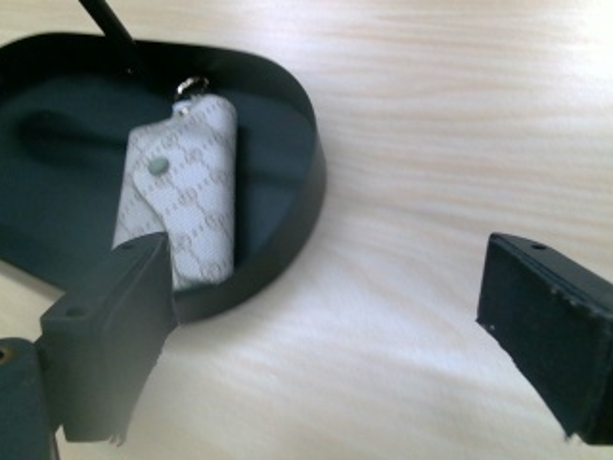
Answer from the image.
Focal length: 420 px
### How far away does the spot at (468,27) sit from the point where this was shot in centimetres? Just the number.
24

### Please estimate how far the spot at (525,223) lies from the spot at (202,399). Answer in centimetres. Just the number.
16

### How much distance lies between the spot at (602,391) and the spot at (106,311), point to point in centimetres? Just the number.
8

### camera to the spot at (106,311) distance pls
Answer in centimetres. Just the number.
7

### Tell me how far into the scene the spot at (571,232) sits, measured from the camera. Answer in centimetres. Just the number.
17

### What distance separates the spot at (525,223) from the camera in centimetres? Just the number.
18

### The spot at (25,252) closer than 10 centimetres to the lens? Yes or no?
no

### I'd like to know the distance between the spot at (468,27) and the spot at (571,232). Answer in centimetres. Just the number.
14

